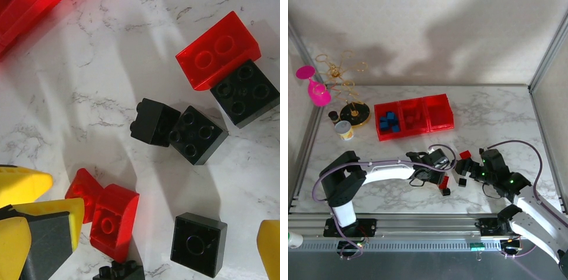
**Depth check: is the translucent red lego near (218, 50) in front of the spot at (90, 38) from the camera's point of view? True or false?**
True

**depth of the black lego near (199, 243)
Give it in centimeters. Leave out the unit.**
15.4

**Who is nearer to the camera, the spot at (262, 259) or the spot at (51, 247)?**
spot at (262, 259)

**Compute the depth of the spot at (226, 226) in camera coordinates. Give it in centimeters. Leave out the unit.**
15.7

